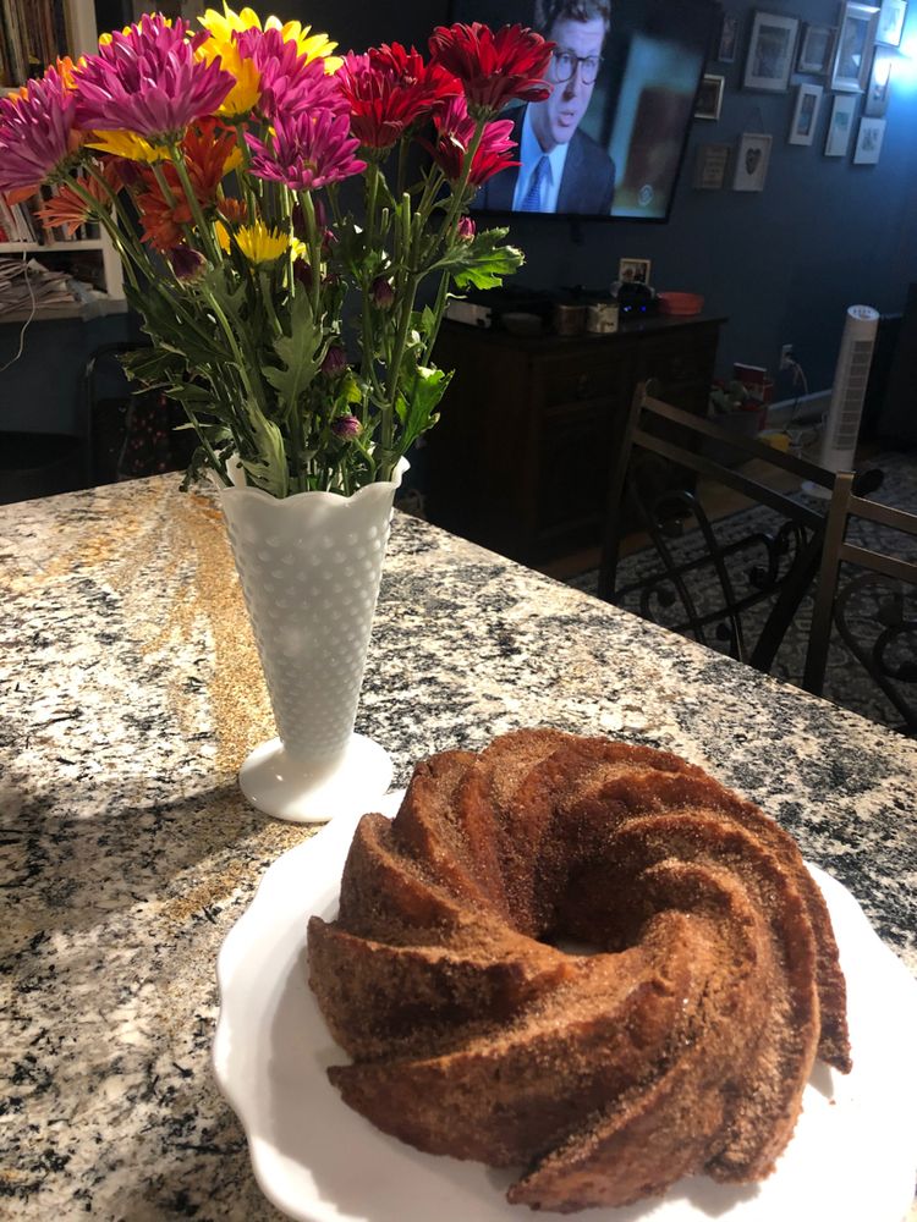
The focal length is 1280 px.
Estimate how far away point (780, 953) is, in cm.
64.4
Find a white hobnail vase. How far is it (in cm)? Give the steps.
Pixel: (313, 643)
Opposite edges: (308, 494), (316, 821)
Span in pixels = √((316 - 308)² + (821 - 494)²) = 327 px
Real span ≈ 19.4 cm
Depth = focal length · real span / span in pixels = 1280 · 19.4 / 327 = 75.9 cm
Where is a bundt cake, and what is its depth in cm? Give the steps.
Pixel: (561, 1005)
Opposite edges: (316, 917), (847, 1041)
Span in pixels = √((847 - 316)² + (1041 - 917)²) = 545 px
Real span ≈ 27.1 cm
Depth = focal length · real span / span in pixels = 1280 · 27.1 / 545 = 63.6 cm
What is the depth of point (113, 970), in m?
0.716
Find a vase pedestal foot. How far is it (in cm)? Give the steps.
Pixel: (314, 782)
Opposite edges: (240, 786), (390, 777)
Span in pixels = √((390 - 240)² + (786 - 777)²) = 150 px
Real span ≈ 9.4 cm
Depth = focal length · real span / span in pixels = 1280 · 9.4 / 150 = 80.2 cm
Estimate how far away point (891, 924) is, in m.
0.748
